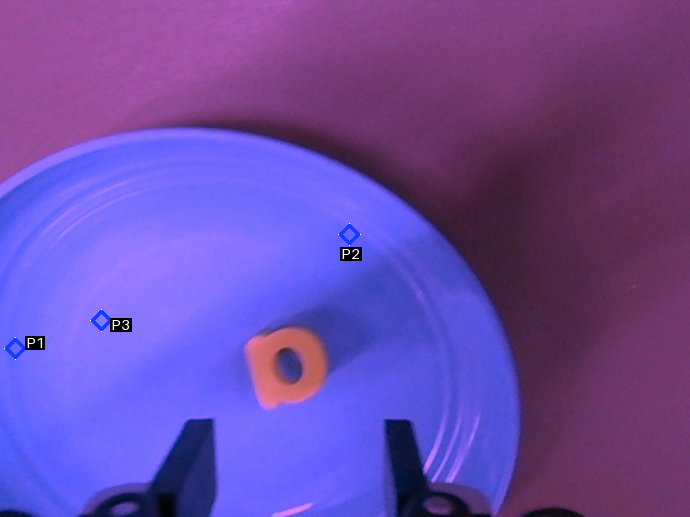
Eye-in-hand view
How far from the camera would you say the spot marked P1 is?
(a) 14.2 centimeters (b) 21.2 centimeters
(b)
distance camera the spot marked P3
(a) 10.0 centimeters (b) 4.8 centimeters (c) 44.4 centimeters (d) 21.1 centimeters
(d)
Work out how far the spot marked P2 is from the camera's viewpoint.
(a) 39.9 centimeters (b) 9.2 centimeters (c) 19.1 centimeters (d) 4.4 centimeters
(c)
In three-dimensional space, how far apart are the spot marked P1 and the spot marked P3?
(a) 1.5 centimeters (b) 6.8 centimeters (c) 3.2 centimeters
(c)
